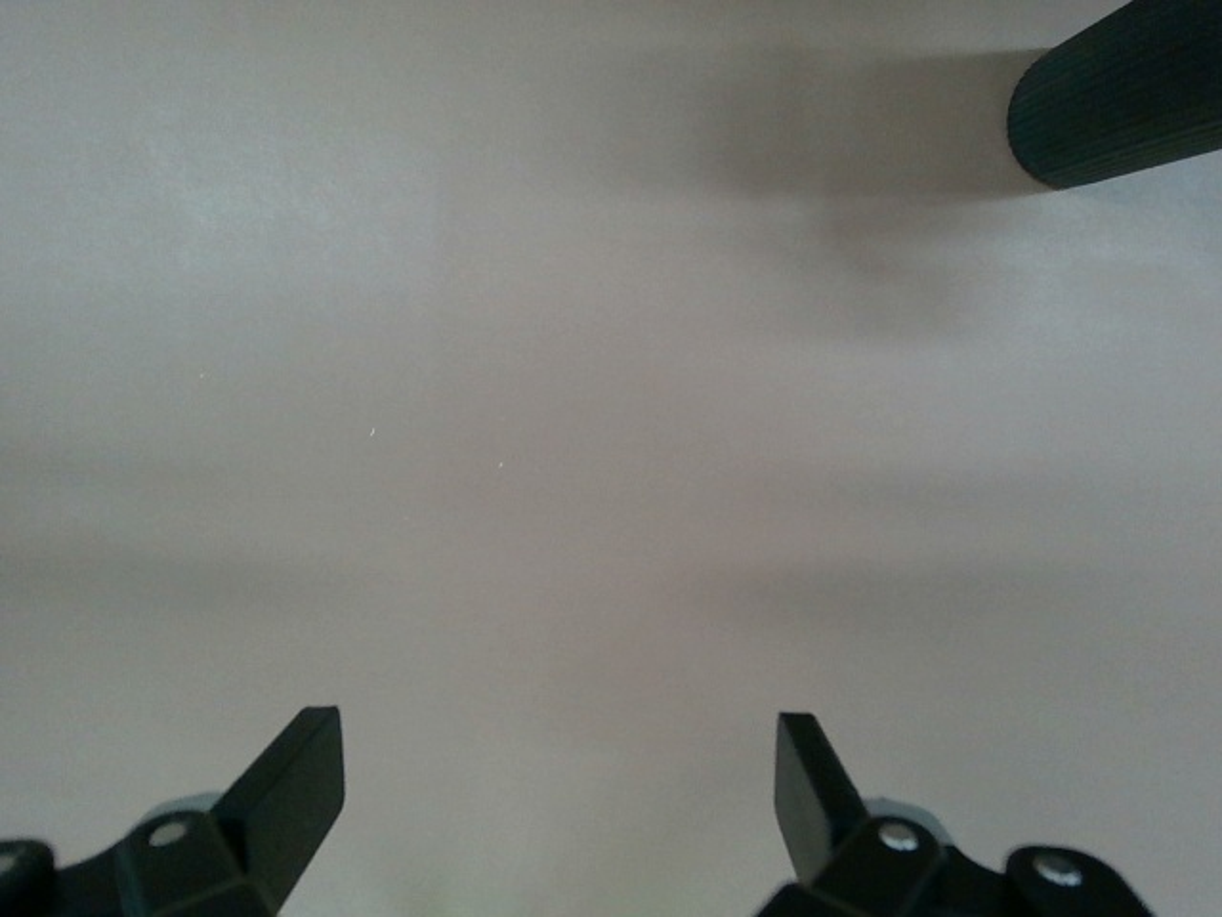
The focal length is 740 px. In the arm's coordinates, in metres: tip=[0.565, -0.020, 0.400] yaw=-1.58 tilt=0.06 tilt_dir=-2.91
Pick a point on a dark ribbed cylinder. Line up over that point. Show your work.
Dark ribbed cylinder: at (1123, 96)
Spot straight below the gripper: (588, 449)
Error right in the picture ≈ 0.293 m
Error up in the picture ≈ 0.212 m
Picture right, in the arm's axes = (cos(yaw), sin(yaw)) = (cos(-1.58), sin(-1.58)) = (-0.009, -1.000)
Picture up, in the arm's axes = (-sin(yaw), cos(yaw)) = (1.000, -0.009)
Move = error right × picture right + error up × picture up = 0.293 × (-0.009, -1.000) + 0.212 × (1.000, -0.009) = (0.209, -0.295) m
Goal = tip + move = (0.565, -0.020) + (0.209, -0.295) = (0.774, -0.315) m
Length of the move = √(0.209² + (-0.295)²) = 0.362 m
Lined up before the move (within 0.02 m)? 0.362 ≥ 0.02, so no
